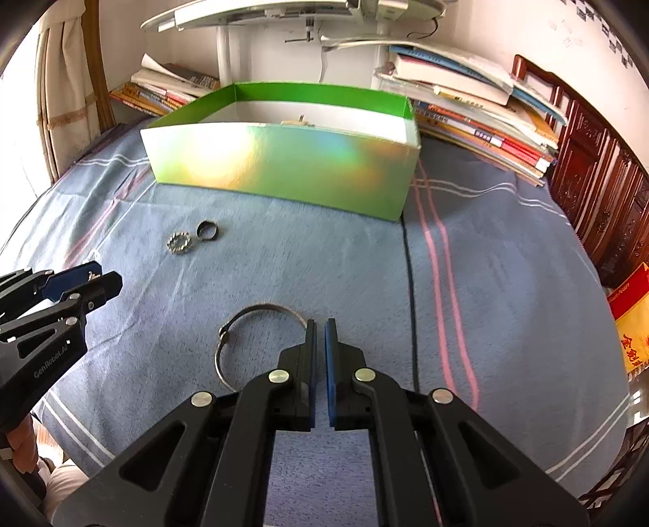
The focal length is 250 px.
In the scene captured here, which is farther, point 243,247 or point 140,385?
point 243,247

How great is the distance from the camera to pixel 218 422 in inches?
2.40

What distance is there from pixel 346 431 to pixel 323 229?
149 millimetres

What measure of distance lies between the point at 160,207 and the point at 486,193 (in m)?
0.37

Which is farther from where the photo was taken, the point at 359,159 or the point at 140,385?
the point at 359,159

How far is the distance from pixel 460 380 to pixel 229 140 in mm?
249

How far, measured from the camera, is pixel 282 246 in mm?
189

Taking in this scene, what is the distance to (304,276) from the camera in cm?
17.2

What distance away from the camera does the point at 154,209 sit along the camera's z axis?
0.22m

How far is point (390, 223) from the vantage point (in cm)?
21.0

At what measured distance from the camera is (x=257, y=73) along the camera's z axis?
1.575 ft

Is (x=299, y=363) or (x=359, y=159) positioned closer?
(x=299, y=363)

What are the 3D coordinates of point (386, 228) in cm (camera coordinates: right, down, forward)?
(5.6, -3.0, 20.6)

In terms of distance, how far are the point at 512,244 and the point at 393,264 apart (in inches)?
5.77

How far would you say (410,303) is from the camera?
161 mm

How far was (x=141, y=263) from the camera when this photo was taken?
173 mm

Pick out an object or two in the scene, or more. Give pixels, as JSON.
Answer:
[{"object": "bangle", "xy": [259, 312]}, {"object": "dark wooden cabinet", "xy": [592, 190]}, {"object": "thin black cord", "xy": [411, 291]}]

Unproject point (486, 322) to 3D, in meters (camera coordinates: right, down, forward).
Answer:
(0.121, 0.043, 0.150)
